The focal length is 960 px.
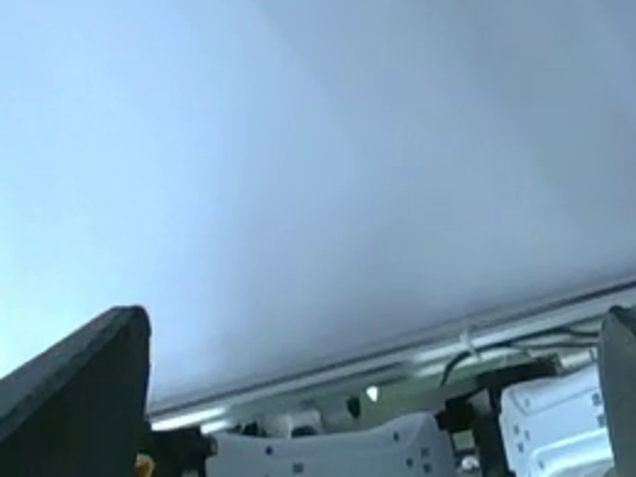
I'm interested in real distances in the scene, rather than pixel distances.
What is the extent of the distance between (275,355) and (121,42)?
36.1 centimetres

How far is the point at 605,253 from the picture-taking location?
78.6 cm

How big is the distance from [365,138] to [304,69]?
0.075 meters

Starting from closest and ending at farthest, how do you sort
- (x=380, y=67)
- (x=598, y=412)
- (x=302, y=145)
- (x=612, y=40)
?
(x=598, y=412), (x=612, y=40), (x=380, y=67), (x=302, y=145)

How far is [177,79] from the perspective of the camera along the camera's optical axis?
724 millimetres

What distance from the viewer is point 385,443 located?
60.2cm

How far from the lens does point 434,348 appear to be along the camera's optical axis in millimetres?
873

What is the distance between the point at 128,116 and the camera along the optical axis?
0.755 metres

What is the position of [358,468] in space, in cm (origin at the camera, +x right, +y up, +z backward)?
(2.5, -13.9, -58.6)

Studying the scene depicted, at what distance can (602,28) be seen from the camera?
0.640 metres

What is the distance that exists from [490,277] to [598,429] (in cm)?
33.0

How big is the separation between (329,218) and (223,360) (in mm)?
229

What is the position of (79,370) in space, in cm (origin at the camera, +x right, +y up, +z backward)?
(-2.8, -1.5, -11.5)

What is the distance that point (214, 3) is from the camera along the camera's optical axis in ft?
2.202

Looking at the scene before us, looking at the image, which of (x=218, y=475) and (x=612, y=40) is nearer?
(x=218, y=475)

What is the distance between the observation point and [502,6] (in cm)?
63.9

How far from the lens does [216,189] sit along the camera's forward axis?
797 millimetres

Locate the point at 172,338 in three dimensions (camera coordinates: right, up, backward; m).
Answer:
(-0.139, -0.096, -0.943)

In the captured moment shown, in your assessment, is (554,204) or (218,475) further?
(554,204)

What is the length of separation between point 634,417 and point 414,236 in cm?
67.8

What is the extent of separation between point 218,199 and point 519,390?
1.113 ft

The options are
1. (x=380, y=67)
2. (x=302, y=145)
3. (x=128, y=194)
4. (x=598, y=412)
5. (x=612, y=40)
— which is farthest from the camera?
(x=128, y=194)
